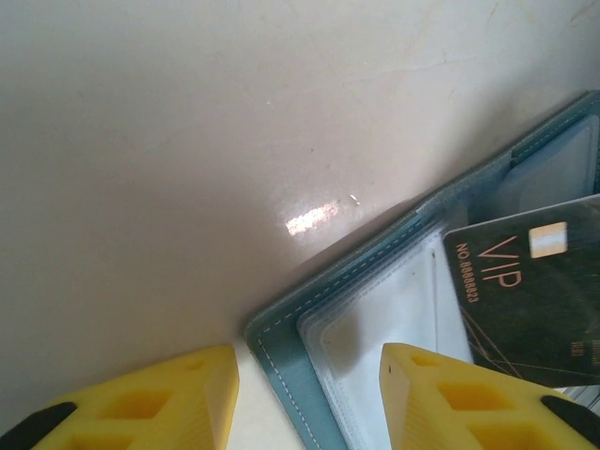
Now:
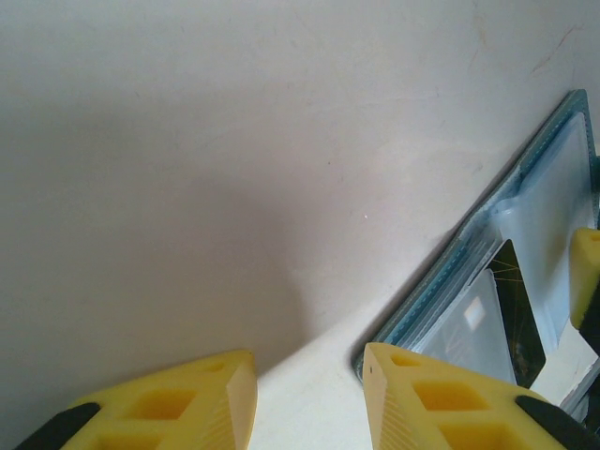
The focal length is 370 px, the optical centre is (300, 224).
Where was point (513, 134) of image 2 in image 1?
[541, 98]
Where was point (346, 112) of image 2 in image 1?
[330, 92]
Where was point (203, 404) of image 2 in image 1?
on the gripper
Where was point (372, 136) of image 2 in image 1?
[363, 116]
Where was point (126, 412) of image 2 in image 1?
on the gripper
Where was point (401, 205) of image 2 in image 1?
[400, 188]
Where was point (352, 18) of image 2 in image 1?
out of view
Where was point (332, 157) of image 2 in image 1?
[315, 142]
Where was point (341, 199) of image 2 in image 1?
[328, 187]
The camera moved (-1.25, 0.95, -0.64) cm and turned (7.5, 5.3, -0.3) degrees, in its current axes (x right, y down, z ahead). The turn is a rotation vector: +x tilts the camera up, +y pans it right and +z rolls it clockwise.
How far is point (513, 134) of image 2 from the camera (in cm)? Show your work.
Match in image 1: (541, 98)
Lens distortion: small
With the camera's turn undone = (541, 98) rotated by (-7.5, -5.3, 0.3) degrees = (488, 156)
Disparity in x = 488 - 513 = -25 px
Pixels from centre = 488 - 300 = 188 px
Depth = (focal length × move right - pixels from centre × move ahead) / disparity = (370 × (-1.25) - 188 × (-0.64)) / (-25) = (-462.5 - (-120.32)) / (-25) = -342.18 / (-25) = 13.7 cm
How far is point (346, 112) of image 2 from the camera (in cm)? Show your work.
Match in image 1: (330, 92)
Lens distortion: small
With the camera's turn undone = (330, 92) rotated by (-7.5, -5.3, 0.3) degrees = (296, 145)
Disparity in x = 296 - 346 = -50 px
Pixels from centre = 296 - 300 = -4 px
Depth = (focal length × move right - pixels from centre × move ahead) / disparity = (370 × (-1.25) - (-4) × (-0.64)) / (-50) = (-462.5 - 2.56) / (-50) = -465.06 / (-50) = 9.3 cm
